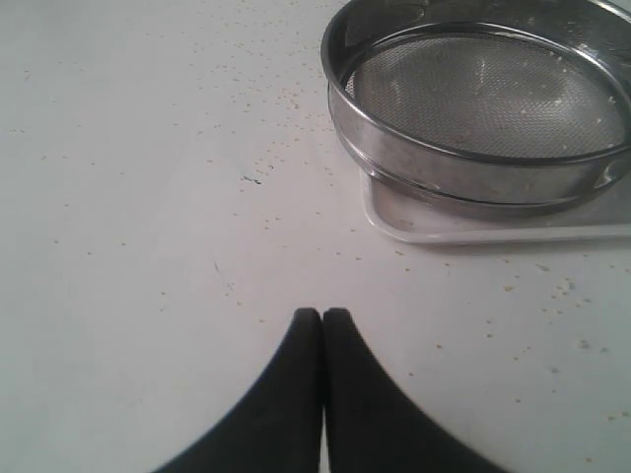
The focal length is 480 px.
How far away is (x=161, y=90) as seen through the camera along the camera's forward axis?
1.307ft

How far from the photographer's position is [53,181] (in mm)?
336

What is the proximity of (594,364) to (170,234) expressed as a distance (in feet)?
0.760

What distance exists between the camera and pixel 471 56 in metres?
0.372

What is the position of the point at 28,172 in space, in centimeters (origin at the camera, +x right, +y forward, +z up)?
(-20.0, 34.4, 2.9)

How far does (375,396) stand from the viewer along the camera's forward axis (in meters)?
0.078

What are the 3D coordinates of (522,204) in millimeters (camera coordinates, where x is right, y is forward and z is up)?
(109, 256, 5)

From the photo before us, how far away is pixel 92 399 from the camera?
8.98 inches

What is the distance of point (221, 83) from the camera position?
397mm

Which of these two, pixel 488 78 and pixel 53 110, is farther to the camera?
pixel 53 110

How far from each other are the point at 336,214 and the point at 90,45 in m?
0.318

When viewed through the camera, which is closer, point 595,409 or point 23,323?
point 595,409

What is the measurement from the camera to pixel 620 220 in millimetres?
271

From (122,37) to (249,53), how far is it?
133 mm

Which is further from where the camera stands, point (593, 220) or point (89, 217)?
point (89, 217)

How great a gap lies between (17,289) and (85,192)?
0.251 feet

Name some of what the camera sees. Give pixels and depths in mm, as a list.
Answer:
- tray (493, 228): 274 mm
- sieve (482, 108): 333 mm

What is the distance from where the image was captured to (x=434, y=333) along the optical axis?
0.774ft
